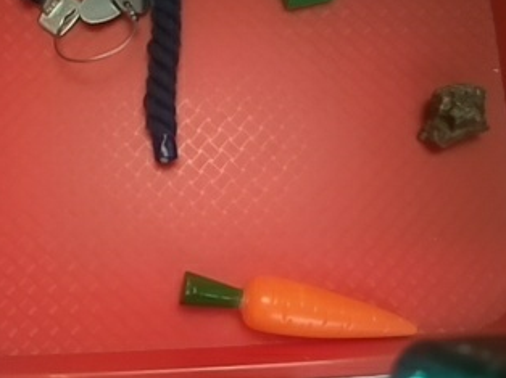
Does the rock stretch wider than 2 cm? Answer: yes
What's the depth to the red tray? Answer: 29.1 cm
